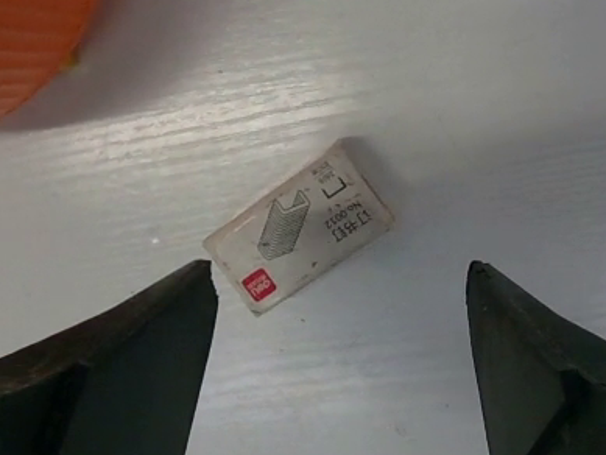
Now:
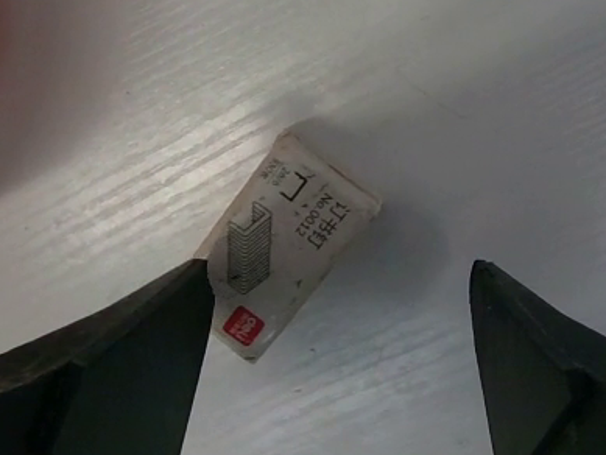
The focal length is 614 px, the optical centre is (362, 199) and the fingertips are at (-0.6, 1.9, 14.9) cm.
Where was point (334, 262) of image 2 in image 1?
[347, 256]
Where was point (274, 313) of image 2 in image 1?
[287, 282]
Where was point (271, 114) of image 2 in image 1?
[331, 124]
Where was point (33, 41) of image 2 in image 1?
[157, 7]
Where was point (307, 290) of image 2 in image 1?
[319, 271]
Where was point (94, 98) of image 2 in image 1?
[190, 67]
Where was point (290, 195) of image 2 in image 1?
[329, 194]
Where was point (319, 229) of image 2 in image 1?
[343, 226]
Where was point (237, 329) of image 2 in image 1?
[253, 286]
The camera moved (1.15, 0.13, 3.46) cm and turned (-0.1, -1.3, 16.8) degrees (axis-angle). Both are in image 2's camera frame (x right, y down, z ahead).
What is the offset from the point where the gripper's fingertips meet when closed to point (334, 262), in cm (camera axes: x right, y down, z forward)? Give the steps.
Same point in image 1: (347, 256)
Lens distortion: small
Without the rotation = (347, 256) rotated by (0.1, 1.3, -16.8) degrees = (378, 255)
Shift in x = 378 − 334 = 44 px
Pixels from centre = 378 − 362 = 16 px
Depth = (focal length × move right − pixels from centre × move ahead) / shift = (614 × 1.15 − 16 × 3.46) / 44 = (706.1 − 55.36) / 44 = 650.74 / 44 = 14.8 cm
Right of the camera = (x − centre x) × depth / focal length = (334 − 362) × 14.8 / 614 = -0.7 cm
Down from the camera = (y − centre y) × depth / focal length = (262 − 199) × 14.8 / 614 = 1.5 cm
From the fingertips = (right, down, depth) − fingertips = (-0.7, 1.5, 14.8) − (-0.6, 1.9, 14.9) = (-0.1, -0.4, -0.1) cm
Would closing now pinch that exact spot? yes
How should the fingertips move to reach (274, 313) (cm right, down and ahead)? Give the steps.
Same point in image 1: (287, 282)
Lens distortion: small
Without the rotation = (287, 282) rotated by (0.1, 1.3, -16.8) degrees = (328, 297)
Shift in x = 328 − 274 = 54 px
Pixels from centre = 328 − 362 = -34 px
Depth = (focal length × move right − pixels from centre × move ahead) / shift = (614 × 1.15 − (-34) × 3.46) / 54 = (706.1 − (-117.64)) / 54 = 823.74 / 54 = 15.3 cm
Right of the camera = (x − centre x) × depth / focal length = (274 − 362) × 15.3 / 614 = -2.2 cm
Down from the camera = (y − centre y) × depth / focal length = (313 − 199) × 15.3 / 614 = 2.8 cm
From the fingertips = (right, down, depth) − fingertips = (-2.2, 2.8, 15.3) − (-0.6, 1.9, 14.9) = (-1.6, 0.9, 0.4) cm
Would closing now pinch that exact spot? yes
